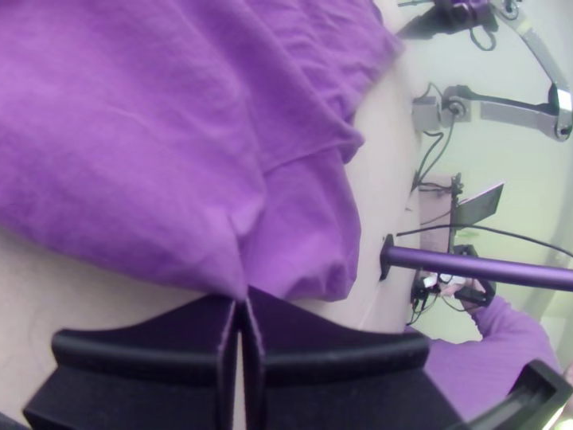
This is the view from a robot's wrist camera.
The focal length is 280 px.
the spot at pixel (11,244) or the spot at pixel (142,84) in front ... the spot at pixel (11,244)
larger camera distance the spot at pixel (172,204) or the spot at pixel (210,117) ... the spot at pixel (210,117)
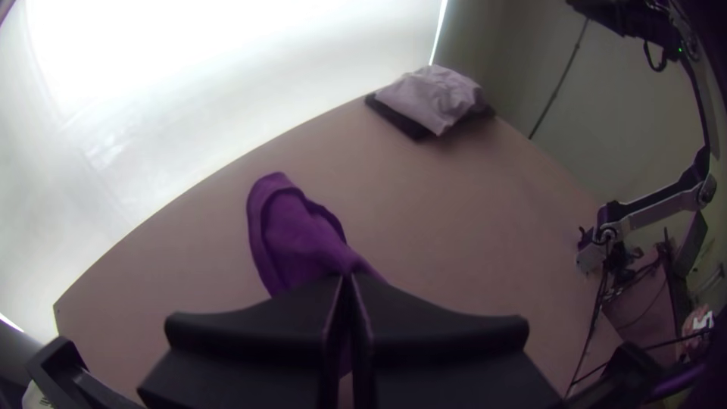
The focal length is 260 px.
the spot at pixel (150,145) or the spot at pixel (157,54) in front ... the spot at pixel (157,54)
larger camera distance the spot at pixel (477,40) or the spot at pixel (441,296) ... the spot at pixel (477,40)
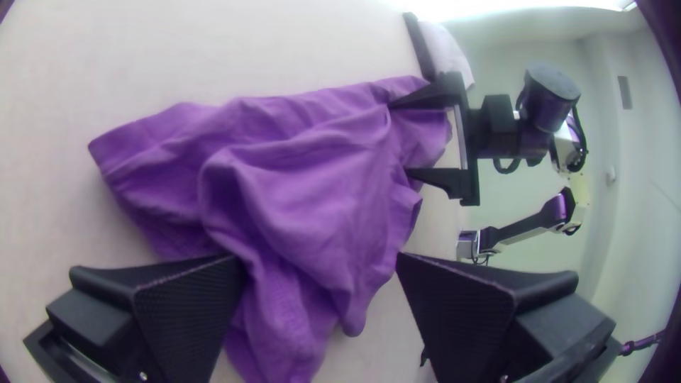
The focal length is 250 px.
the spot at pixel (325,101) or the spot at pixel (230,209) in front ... the spot at pixel (230,209)
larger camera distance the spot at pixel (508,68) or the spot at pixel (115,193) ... the spot at pixel (508,68)
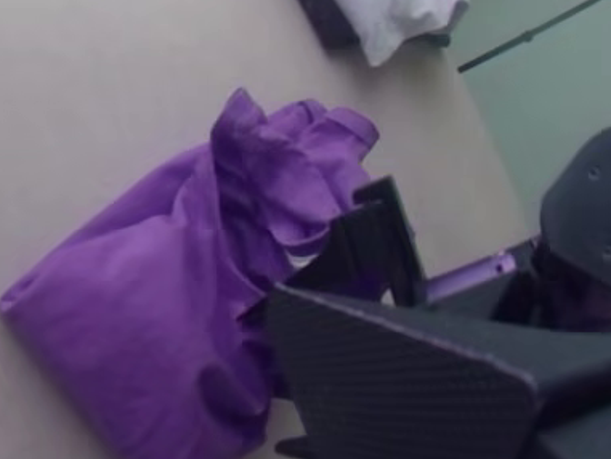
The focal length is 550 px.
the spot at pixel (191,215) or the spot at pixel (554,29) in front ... the spot at pixel (191,215)
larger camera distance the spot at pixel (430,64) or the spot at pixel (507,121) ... the spot at pixel (507,121)
